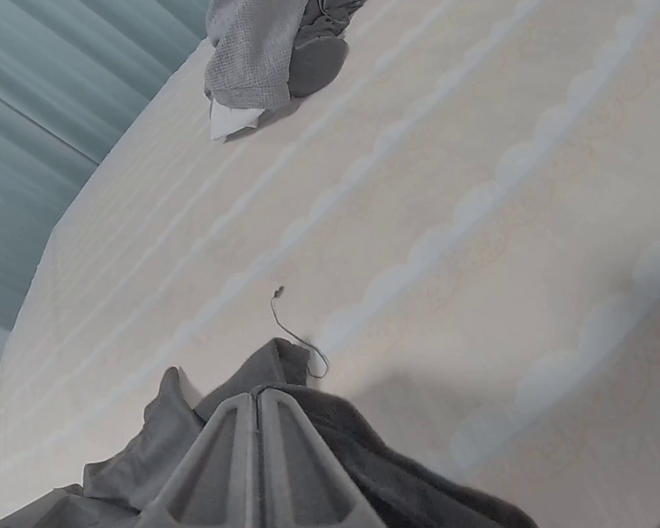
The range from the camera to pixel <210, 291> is 24.1 centimetres.
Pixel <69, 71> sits 97.3 centimetres from the camera.
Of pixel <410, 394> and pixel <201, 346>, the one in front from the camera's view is pixel <410, 394>.
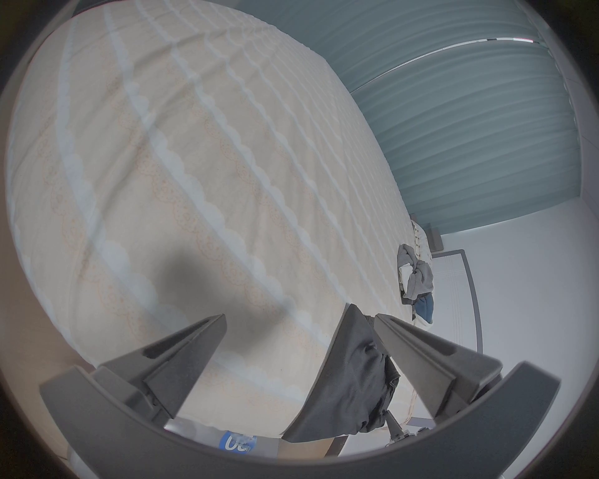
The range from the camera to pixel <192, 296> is 9.8 centimetres.
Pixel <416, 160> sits 113.8 centimetres from the camera.
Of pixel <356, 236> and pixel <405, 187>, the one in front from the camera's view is pixel <356, 236>.
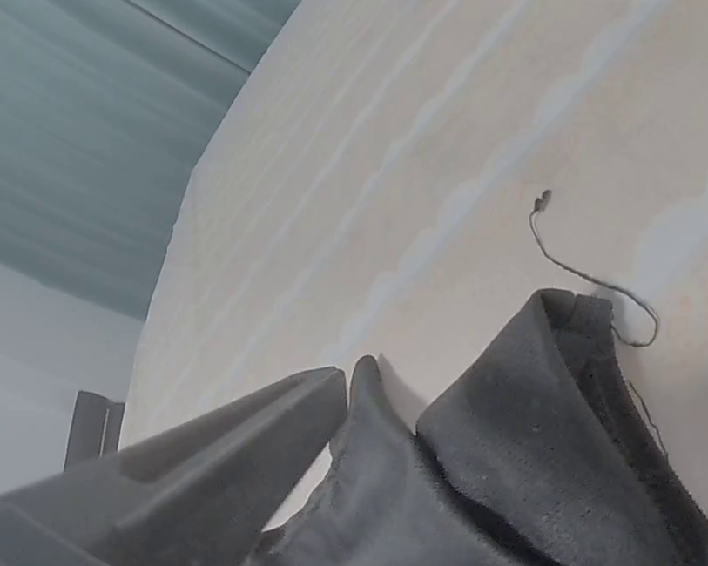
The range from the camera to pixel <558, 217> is 13.1 centimetres.
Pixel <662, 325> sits 9.4 centimetres from the camera.
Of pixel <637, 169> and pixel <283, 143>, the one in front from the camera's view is pixel <637, 169>.
